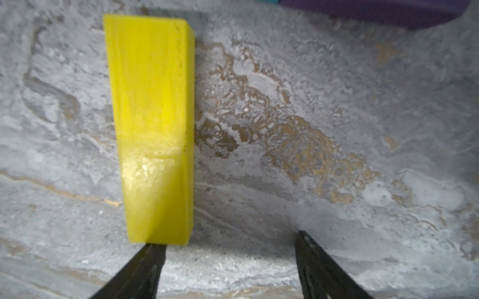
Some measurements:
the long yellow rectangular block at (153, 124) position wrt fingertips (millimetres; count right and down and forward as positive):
(-32, -65, 1)
